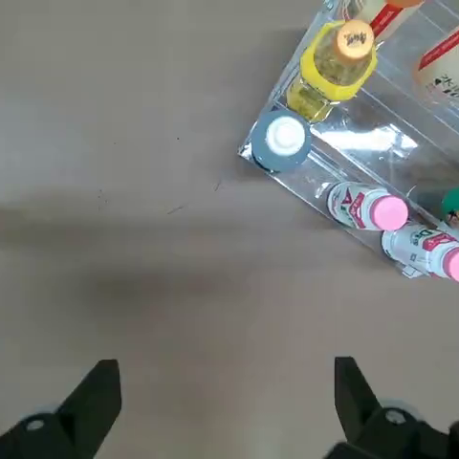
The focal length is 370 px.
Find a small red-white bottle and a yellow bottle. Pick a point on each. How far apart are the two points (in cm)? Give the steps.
Small red-white bottle: at (420, 248), depth ≈ 48.4 cm
Yellow bottle: at (339, 59), depth ≈ 29.4 cm
Gap across the image ≈ 22.0 cm
Depth gap = 48.4 - 29.4 = 19.0 cm
Distance = √(gap across the image² + depth gap²) = √(22.0² + 19.0²) = 29.1 cm
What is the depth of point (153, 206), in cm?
61.0
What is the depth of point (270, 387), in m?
0.658
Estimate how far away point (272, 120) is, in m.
0.383
